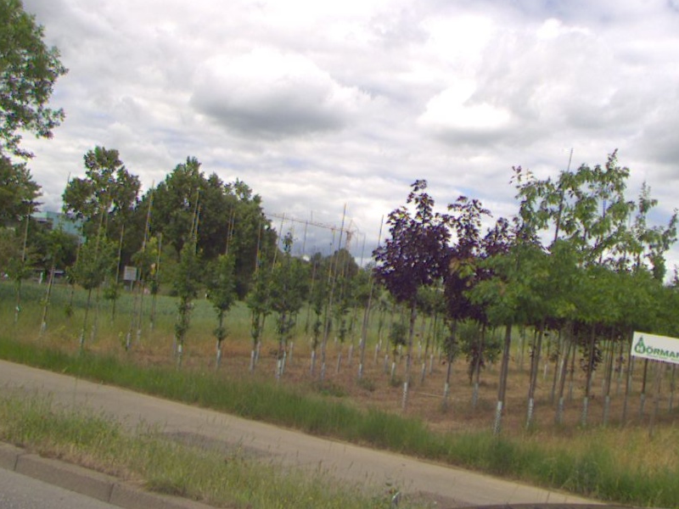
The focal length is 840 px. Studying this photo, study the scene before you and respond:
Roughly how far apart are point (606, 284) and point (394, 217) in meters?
4.91

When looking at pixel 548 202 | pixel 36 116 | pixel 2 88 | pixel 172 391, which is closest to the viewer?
pixel 172 391

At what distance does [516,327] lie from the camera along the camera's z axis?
15.9 metres

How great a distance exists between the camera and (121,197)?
57.5 meters

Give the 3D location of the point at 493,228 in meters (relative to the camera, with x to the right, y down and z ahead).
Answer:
(4.00, -0.61, 21.56)

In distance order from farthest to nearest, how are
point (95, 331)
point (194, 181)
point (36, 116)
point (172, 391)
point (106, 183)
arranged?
point (194, 181), point (106, 183), point (36, 116), point (95, 331), point (172, 391)

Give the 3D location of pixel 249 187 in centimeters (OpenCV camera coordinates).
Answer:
(-833, -588, 7867)

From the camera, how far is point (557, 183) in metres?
16.4

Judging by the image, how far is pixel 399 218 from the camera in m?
18.3

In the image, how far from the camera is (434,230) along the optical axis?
1790 centimetres

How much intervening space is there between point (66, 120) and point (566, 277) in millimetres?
23821

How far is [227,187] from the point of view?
79366mm

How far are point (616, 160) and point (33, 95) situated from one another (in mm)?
21734

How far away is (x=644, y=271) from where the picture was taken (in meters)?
24.2

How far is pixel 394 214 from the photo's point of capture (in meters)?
18.3

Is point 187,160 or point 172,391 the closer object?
point 172,391

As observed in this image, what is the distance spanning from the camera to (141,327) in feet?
85.9

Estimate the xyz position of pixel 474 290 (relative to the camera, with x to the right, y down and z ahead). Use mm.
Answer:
(3095, 798, 18984)

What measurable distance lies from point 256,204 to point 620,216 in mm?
61419

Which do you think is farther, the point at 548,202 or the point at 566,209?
the point at 566,209

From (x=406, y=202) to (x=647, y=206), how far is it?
8.86 meters

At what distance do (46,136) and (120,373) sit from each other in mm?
18863

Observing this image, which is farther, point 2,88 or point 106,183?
point 106,183
